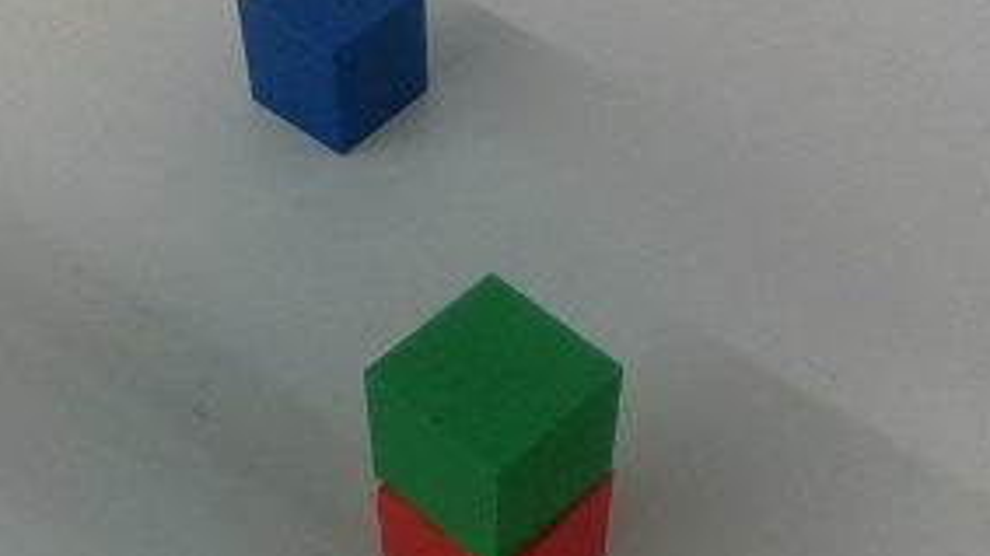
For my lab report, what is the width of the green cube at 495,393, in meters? 0.066 meters
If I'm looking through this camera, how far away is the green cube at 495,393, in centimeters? 40.1 centimeters
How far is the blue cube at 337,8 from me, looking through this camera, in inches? 22.4 inches
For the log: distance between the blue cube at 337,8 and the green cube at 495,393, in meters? 0.227 meters
